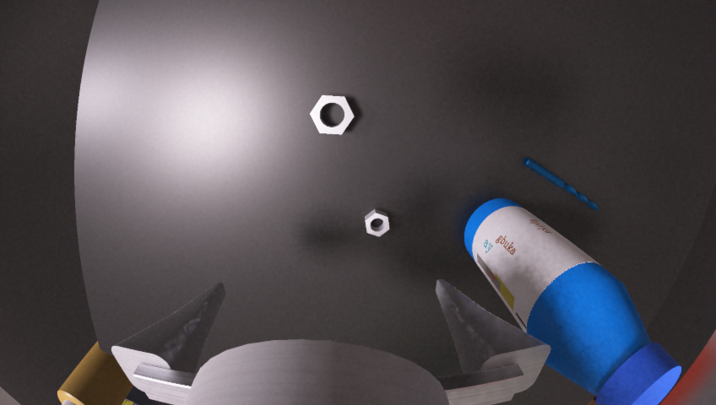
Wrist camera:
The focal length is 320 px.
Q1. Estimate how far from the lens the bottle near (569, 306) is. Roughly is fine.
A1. 9 centimeters.

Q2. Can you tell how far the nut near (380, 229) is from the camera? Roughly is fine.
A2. 18 centimeters.

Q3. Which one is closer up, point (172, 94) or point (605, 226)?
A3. Point (172, 94).

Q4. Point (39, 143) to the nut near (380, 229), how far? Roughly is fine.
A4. 174 centimeters.

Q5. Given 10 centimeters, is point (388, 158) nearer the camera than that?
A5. No.

